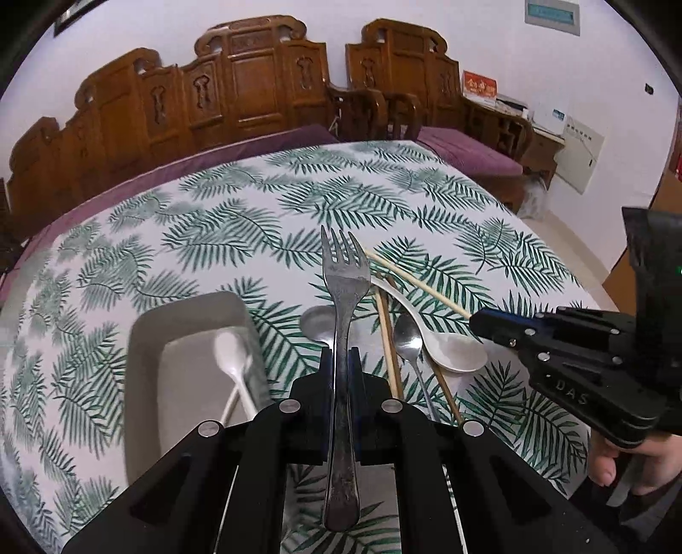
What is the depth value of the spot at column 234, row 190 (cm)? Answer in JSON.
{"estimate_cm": 44.5}
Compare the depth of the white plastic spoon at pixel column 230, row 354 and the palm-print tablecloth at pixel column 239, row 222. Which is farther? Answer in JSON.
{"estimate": "palm-print tablecloth"}
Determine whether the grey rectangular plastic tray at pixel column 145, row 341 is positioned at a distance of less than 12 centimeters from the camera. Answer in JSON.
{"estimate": false}
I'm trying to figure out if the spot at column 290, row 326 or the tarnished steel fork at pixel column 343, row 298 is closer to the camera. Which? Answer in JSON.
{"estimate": "tarnished steel fork at pixel column 343, row 298"}
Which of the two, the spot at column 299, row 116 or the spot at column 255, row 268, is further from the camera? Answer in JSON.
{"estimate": "spot at column 299, row 116"}
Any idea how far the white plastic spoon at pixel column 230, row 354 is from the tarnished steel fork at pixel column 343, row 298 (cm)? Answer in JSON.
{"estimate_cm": 13.6}
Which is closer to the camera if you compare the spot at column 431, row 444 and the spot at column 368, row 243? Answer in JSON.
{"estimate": "spot at column 431, row 444"}
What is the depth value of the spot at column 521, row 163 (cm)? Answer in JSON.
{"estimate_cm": 94.5}
